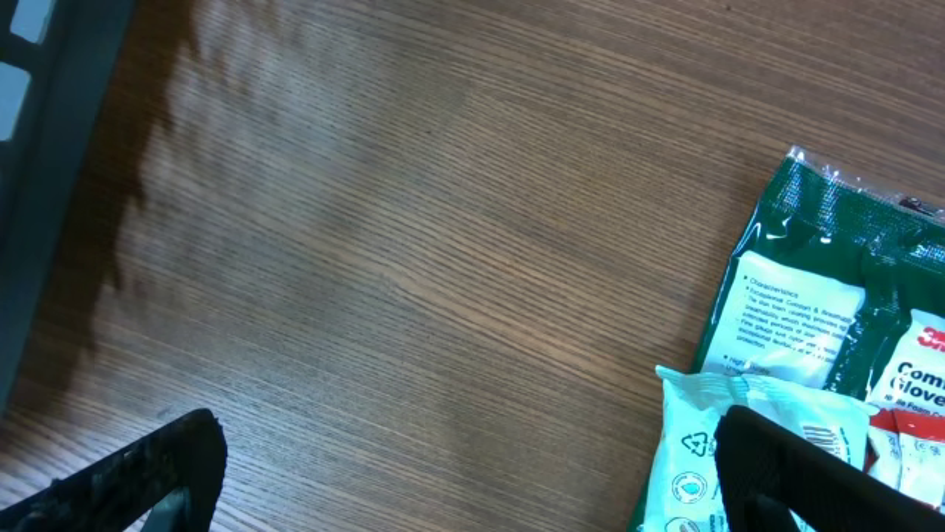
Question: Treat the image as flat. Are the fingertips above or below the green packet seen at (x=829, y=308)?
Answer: below

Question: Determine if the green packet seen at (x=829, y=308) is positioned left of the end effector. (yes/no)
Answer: no

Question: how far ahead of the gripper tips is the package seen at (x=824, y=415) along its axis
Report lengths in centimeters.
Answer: 7.2

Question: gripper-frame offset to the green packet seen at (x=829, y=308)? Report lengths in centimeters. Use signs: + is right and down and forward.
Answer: [15.0, 3.1, 10.2]

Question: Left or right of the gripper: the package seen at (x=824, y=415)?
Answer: right

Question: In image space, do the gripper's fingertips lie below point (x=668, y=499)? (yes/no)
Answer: no

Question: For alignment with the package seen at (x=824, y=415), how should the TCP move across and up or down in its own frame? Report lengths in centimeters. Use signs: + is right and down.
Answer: [13.9, 6.3]

